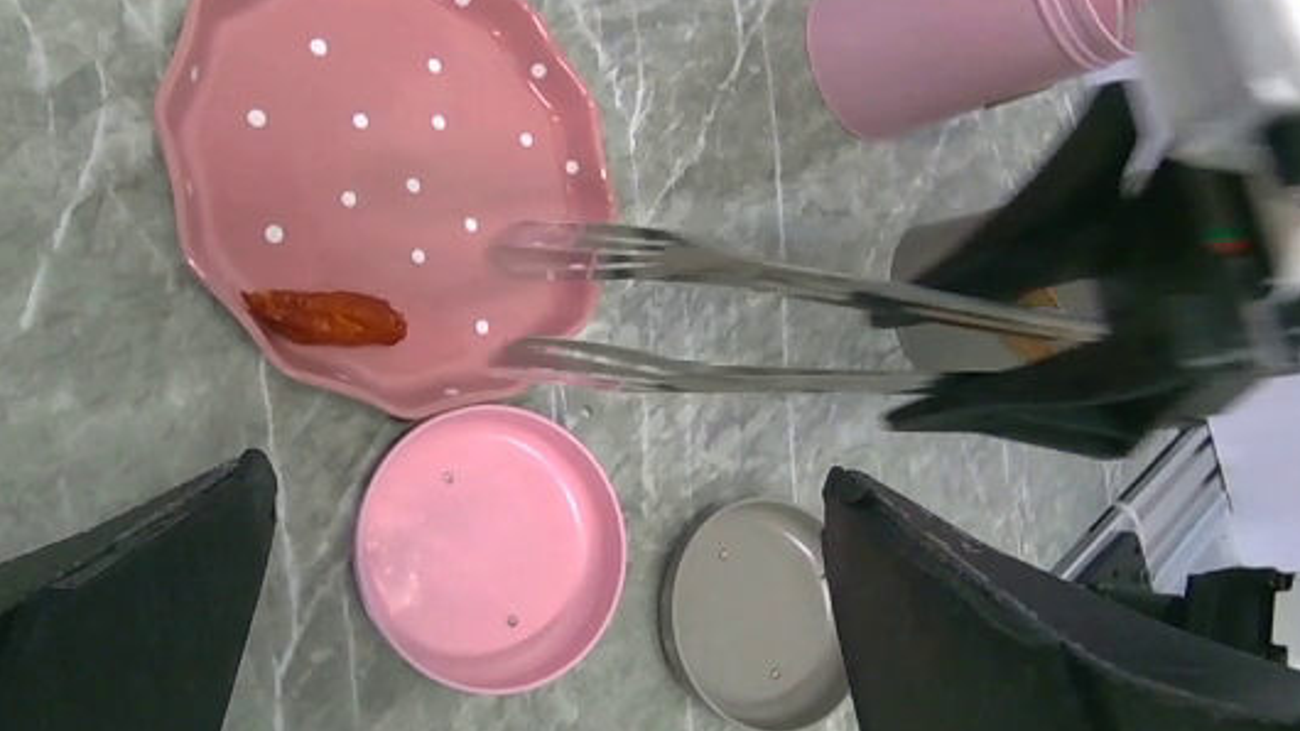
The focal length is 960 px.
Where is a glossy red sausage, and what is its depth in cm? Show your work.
Position in the image: (325, 315)
Endpoints: (253, 317), (405, 322)
Apparent size = √((405 − 253)² + (322 − 317)²) = 152 px
Actual size ≈ 5.7 cm
Distance = focal length × actual size ÷ apparent size = 960 × 5.7 ÷ 152 = 36.0 cm
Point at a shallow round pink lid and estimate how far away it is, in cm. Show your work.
Position in the image: (489, 545)
Endpoints: (490, 405), (490, 692)
Apparent size = 692 − 405 = 287 px
Actual size ≈ 11.2 cm
Distance = focal length × actual size ÷ apparent size = 960 × 11.2 ÷ 287 = 37.5 cm
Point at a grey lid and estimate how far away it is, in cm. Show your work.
Position in the image: (759, 614)
Endpoints: (727, 504), (764, 729)
Apparent size = √((764 − 727)² + (729 − 504)²) = 228 px
Actual size ≈ 11.0 cm
Distance = focal length × actual size ÷ apparent size = 960 × 11.0 ÷ 228 = 46.3 cm
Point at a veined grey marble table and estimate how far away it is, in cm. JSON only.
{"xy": [23, 72], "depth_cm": 32.1}
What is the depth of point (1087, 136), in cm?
26.9
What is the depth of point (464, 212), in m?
0.41
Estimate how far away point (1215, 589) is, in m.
0.60
